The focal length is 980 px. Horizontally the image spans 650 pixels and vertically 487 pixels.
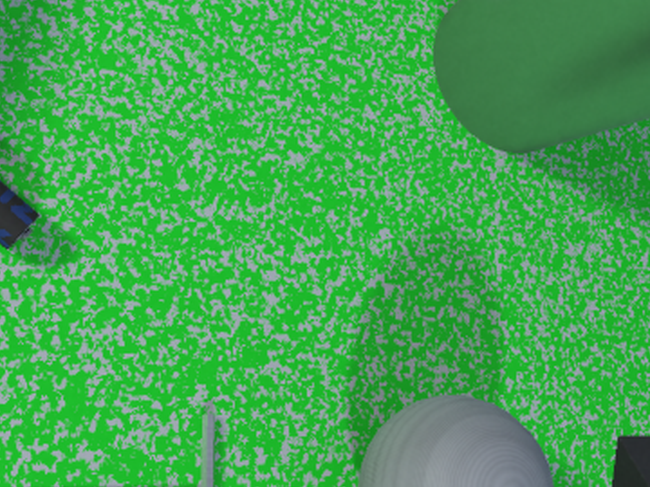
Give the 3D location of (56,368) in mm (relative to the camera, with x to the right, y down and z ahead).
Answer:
(-60, 28, 219)

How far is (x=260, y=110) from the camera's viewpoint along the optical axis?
25.5 cm

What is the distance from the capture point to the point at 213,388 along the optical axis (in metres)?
0.23

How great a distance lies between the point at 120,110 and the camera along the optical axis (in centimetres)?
23.8

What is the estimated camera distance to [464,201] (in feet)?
0.91

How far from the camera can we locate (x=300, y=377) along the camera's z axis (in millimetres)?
245

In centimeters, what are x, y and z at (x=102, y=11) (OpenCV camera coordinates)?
(-5.6, -5.8, 24.1)

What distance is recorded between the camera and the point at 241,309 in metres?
0.24

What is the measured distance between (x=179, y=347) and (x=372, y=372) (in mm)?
52

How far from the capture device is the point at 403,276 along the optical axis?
0.867ft

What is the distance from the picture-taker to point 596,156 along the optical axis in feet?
1.00

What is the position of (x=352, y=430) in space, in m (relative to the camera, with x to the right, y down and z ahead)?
(0.007, 0.047, 0.248)

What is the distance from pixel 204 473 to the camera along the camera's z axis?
0.23m
